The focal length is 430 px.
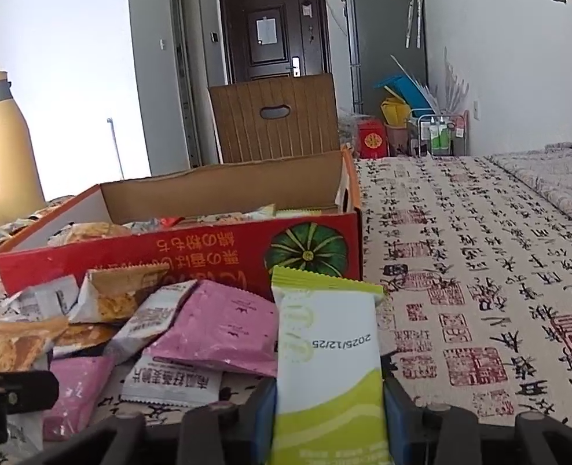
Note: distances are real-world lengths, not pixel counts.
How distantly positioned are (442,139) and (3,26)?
332.8 cm

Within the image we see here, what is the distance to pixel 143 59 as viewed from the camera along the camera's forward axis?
284.3cm

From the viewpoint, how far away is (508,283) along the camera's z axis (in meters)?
0.31

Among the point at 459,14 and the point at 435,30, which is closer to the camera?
the point at 459,14

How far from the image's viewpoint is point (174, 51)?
3.42 meters

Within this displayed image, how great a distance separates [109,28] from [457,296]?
3.07 m

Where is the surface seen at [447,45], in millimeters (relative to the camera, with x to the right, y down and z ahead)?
(910, -1132, 2251)

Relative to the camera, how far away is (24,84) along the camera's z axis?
2.77 m

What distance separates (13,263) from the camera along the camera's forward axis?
12.85 inches

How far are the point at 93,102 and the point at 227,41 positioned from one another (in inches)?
92.39

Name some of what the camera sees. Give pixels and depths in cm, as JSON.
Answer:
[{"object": "long green-and-white bar packet", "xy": [329, 359], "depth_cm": 13.8}, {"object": "patterned cloth", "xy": [560, 330], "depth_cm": 23.8}]

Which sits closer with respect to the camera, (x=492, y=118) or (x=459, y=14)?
(x=492, y=118)

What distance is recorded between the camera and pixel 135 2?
2657 mm

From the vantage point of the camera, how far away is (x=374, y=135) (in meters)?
2.02

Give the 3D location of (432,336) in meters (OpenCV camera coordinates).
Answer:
(0.093, 0.066, 0.258)

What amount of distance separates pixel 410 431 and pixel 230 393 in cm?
16.4

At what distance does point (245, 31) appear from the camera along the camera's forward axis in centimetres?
459.3

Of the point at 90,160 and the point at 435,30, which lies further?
the point at 90,160
